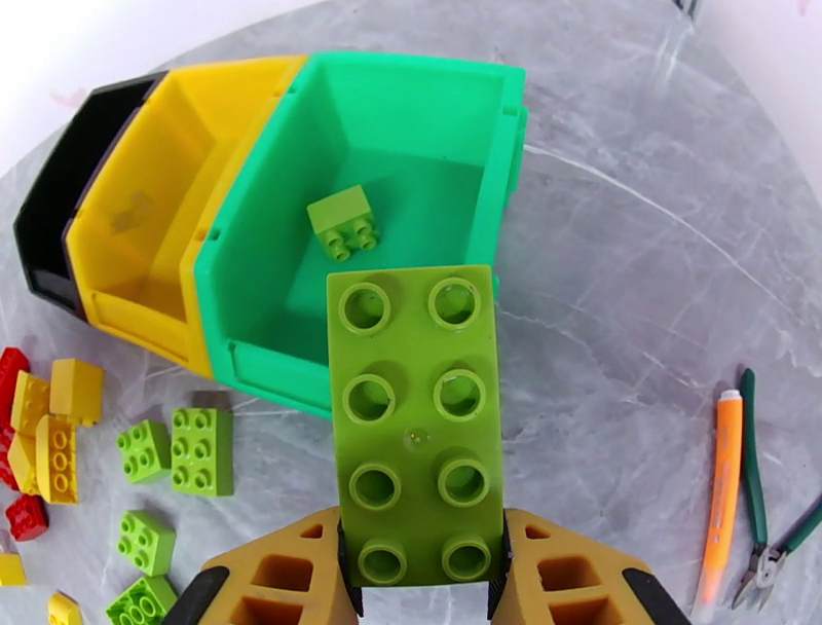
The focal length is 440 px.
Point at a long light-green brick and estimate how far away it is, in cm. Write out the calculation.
Position in the image: (416, 411)
Edge pixels: (333, 432), (501, 422)
Span in pixels = sqrt((501 - 333)^2 + (432 - 422)^2) = 168 px
Real span ≈ 3.0 cm
Depth = focal length * real span / span in pixels = 440 * 3.0 / 168 = 7.9 cm
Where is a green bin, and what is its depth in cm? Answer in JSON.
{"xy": [256, 236], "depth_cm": 19.2}
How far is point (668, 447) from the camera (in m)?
0.193
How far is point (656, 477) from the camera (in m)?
0.189
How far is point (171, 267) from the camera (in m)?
0.258
